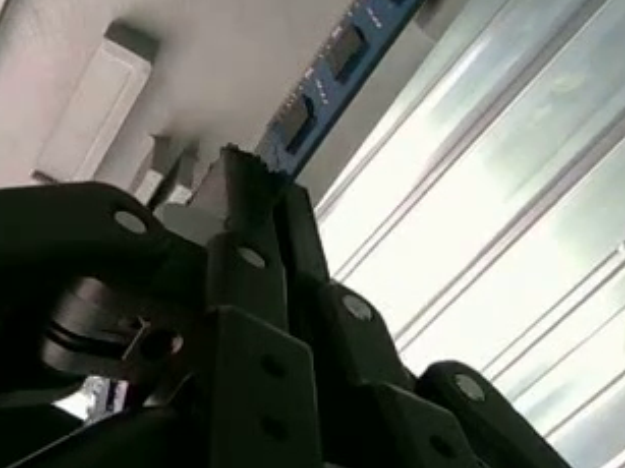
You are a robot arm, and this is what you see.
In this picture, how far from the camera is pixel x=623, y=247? 30.6 centimetres.
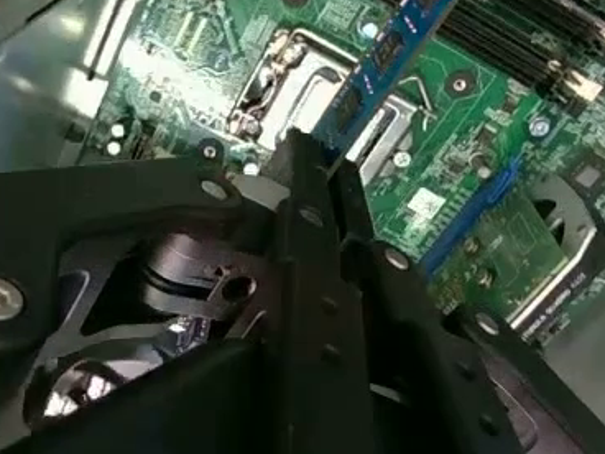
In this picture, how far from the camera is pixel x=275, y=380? 7.9 centimetres.
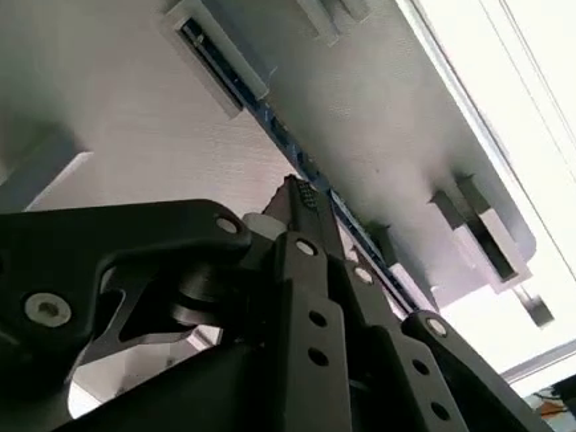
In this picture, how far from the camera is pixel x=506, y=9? 17.7 centimetres.
